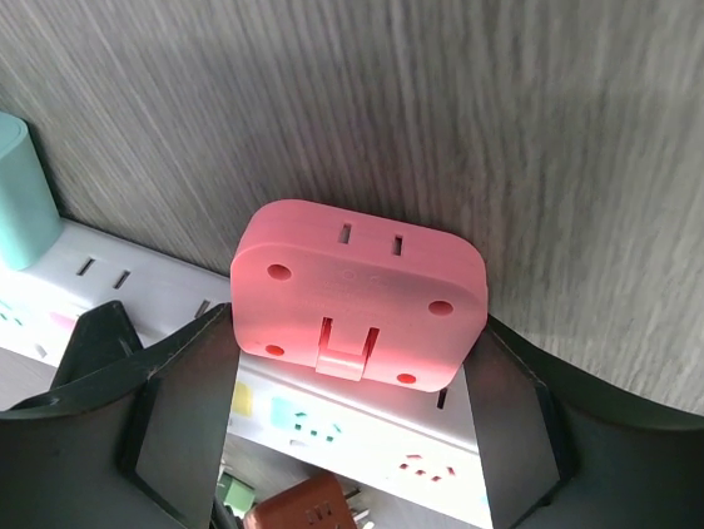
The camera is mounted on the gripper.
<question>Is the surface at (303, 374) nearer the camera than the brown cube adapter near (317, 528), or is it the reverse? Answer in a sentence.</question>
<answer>Out of the surface at (303, 374) and the brown cube adapter near (317, 528), closest to the camera is the surface at (303, 374).</answer>
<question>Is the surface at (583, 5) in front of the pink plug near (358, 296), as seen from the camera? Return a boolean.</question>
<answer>True</answer>
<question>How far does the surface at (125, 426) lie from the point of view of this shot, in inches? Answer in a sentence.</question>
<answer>From where the picture was taken, the surface at (125, 426) is about 3.0 in away.</answer>
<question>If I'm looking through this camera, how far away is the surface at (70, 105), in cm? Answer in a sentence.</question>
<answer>From the lens, the surface at (70, 105) is about 13.2 cm away.</answer>
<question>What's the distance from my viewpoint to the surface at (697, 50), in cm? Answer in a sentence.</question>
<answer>The surface at (697, 50) has a depth from the camera of 7.7 cm.</answer>
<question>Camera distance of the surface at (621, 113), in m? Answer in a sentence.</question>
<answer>From the lens, the surface at (621, 113) is about 0.088 m away.</answer>
